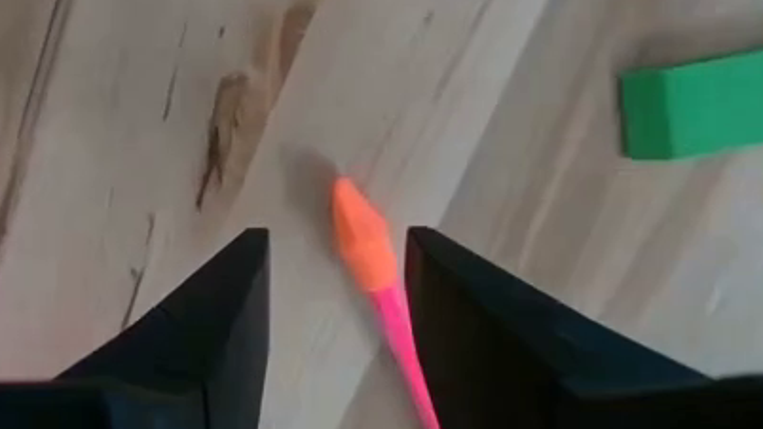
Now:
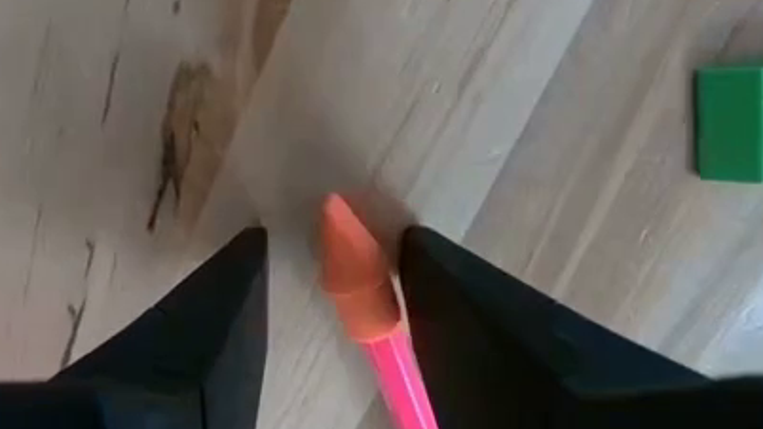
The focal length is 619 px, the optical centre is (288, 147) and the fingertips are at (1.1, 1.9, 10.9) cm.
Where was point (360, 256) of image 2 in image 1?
[364, 222]
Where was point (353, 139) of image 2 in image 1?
[357, 131]
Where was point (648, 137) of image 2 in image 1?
[586, 129]
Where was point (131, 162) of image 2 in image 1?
[184, 153]
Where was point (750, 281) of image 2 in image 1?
[675, 244]
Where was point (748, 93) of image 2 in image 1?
[658, 90]
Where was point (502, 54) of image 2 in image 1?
[469, 64]
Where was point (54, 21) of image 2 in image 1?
[127, 45]
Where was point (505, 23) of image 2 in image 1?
[471, 40]
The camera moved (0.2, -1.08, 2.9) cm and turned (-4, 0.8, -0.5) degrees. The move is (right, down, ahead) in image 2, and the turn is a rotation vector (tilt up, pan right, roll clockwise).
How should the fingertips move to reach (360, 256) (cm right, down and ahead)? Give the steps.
In image 1: (364, 222)
Lens distortion: small
Without the rotation = (364, 222) rotated by (4, -0.8, 0.5) degrees = (354, 179)
Shift in y = 179 - 256 = -77 px
Pixels from centre = 179 - 147 = 32 px
Depth = (focal length · move down - pixels from centre · move ahead) / shift = (619 · (-1.08) - 32 · 2.9) / (-77) = (-668.52 - 92.8) / (-77) = -761.32 / (-77) = 9.9 cm
Right of the camera = (x - centre x) · depth / focal length = (360 - 288) · 9.9 / 619 = 1.2 cm
Down from the camera = (y - centre y) · depth / focal length = (256 - 147) · 9.9 / 619 = 1.7 cm
Offset = (right, down, depth) - fingertips = (1.2, 1.7, 9.9) - (1.1, 1.9, 10.9) = (0.1, -0.2, -1.0) cm
Between the fingers? yes
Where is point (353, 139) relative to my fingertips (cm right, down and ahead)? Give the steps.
In image 1: (357, 131)
Lens distortion: small
Without the rotation = (357, 131) rotated by (4, -0.8, 0.5) degrees = (349, 88)
Shift in y = 88 - 139 = -51 px
Pixels from centre = 88 - 147 = -59 px
Depth = (focal length · move down - pixels from centre · move ahead) / shift = (619 · (-1.08) - (-59) · 2.9) / (-51) = (-668.52 - (-171.1)) / (-51) = -497.42 / (-51) = 9.8 cm
Right of the camera = (x - centre x) · depth / focal length = (353 - 288) · 9.8 / 619 = 1.0 cm
Down from the camera = (y - centre y) · depth / focal length = (139 - 147) · 9.8 / 619 = -0.1 cm
Offset = (right, down, depth) - fingertips = (1.0, -0.1, 9.8) - (1.1, 1.9, 10.9) = (-0.1, -2.0, -1.1) cm
Between the fingers? no
